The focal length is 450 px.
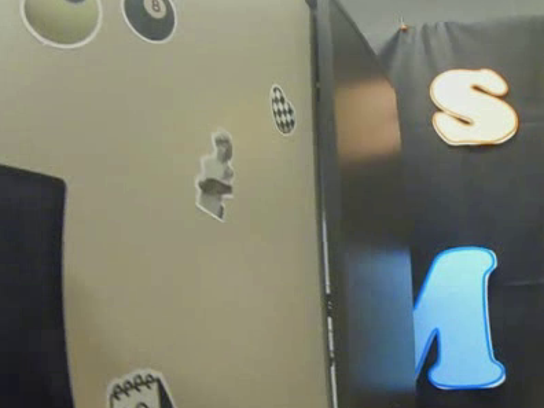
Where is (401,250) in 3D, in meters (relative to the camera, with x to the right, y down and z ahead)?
(0.175, 0.069, 0.571)

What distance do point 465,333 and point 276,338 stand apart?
575 millimetres

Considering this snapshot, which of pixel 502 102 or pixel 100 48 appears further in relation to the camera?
pixel 502 102

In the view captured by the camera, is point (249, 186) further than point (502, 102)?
No

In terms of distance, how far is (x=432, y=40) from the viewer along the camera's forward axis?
98.4cm

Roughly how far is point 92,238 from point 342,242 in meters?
0.236

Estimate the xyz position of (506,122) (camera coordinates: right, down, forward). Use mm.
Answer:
(472, -219, 818)

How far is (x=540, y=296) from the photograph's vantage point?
67.5cm

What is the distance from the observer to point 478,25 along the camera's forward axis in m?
0.943

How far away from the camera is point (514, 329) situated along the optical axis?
0.677 meters

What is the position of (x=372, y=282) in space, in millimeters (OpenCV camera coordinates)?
(102, 89, 427)

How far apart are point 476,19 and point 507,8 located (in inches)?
3.98

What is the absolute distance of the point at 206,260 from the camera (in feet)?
0.784

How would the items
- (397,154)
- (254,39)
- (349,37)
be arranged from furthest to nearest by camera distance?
(397,154) > (349,37) > (254,39)

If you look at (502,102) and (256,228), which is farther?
(502,102)

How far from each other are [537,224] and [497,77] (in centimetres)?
39.9

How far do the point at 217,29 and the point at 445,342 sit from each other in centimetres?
70.2

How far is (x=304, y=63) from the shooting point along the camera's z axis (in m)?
0.409

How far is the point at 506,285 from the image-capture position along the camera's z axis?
2.333ft

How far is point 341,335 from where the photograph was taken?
344 millimetres

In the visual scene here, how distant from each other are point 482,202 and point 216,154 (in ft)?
2.228

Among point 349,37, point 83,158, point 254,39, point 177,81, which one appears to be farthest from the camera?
point 349,37

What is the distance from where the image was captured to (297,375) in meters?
0.292
